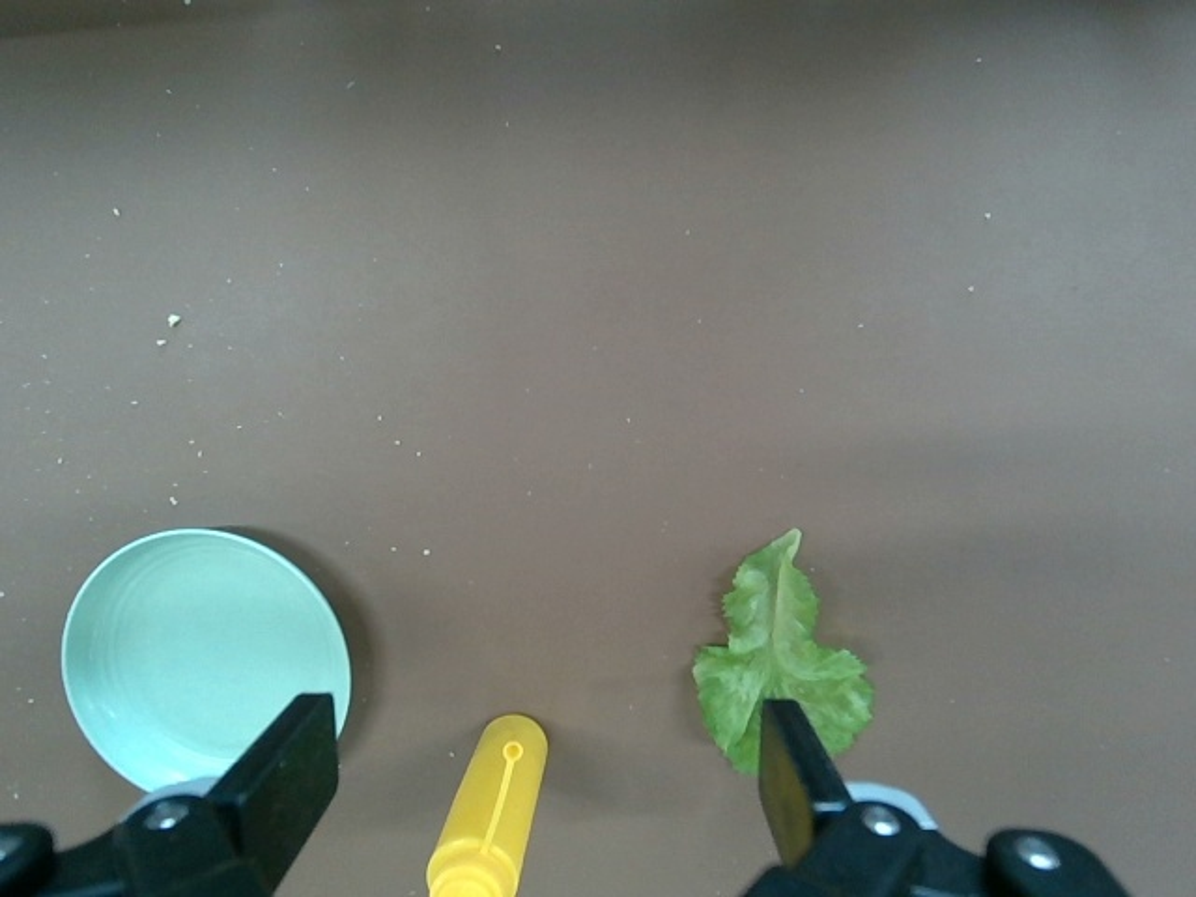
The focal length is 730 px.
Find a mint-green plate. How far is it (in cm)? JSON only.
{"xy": [197, 634], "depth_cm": 49.8}
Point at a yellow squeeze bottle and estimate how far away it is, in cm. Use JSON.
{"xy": [479, 851], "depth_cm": 36.7}
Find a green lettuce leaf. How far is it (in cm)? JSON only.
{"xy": [770, 658], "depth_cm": 48.0}
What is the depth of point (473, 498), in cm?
48.6
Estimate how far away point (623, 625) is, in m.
0.494
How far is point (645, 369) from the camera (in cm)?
47.1
